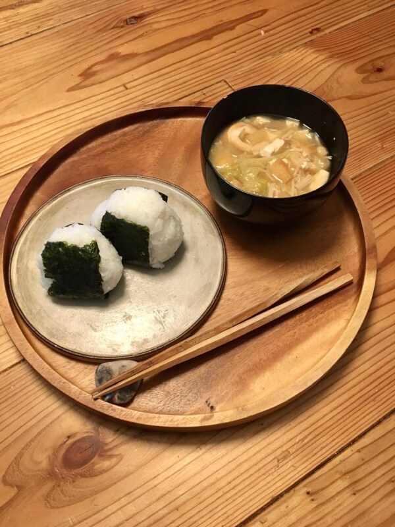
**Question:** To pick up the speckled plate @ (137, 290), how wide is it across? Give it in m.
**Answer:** 0.172 meters.

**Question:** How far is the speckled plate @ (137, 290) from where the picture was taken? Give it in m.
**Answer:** 0.611 meters.

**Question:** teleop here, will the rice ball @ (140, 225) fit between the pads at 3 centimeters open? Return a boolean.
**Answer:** False

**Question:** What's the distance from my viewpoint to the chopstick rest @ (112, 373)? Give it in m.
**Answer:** 0.567 meters.

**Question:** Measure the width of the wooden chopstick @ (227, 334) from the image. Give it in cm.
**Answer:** 0.8 centimeters.

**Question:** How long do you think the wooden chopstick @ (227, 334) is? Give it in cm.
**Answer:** 22.0 centimeters.

